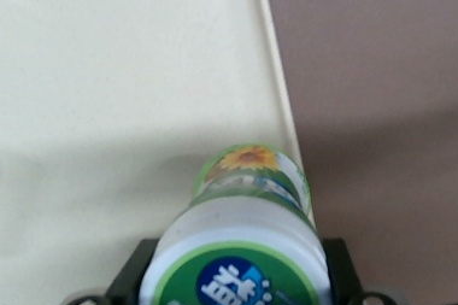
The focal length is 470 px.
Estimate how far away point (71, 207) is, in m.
0.231
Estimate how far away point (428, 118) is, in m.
0.226
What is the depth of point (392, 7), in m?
0.220
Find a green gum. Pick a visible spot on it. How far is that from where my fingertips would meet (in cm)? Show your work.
Where the fingertips would meet: pixel (246, 256), depth: about 15.5 cm
Green gum: pixel (236, 288), depth: about 12.1 cm
Ahead = object depth - fingertip depth = 12.1 - 15.5 = -3.4 cm
Right of the fingertips: about 0.0 cm
Down from the fingertips: about -0.3 cm
Total distance = sqrt(ahead^2 + right^2 + down^2) = sqrt((-3.4)^2 + 0.0^2 + (-0.3)^2) = 3.4 cm
